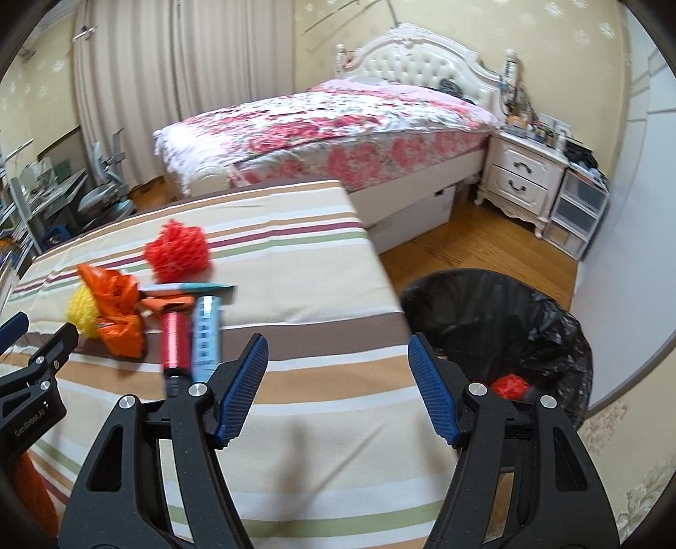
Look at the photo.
* **distance to the point at (419, 69) minus distance to the point at (489, 161):** 0.25 m
* **true distance the point at (261, 93) to the point at (419, 69):** 1.77 m
* **the point at (208, 411) depth from viewpoint:** 0.07 m
* **larger camera distance the point at (280, 78) or the point at (327, 324):** The point at (280, 78)
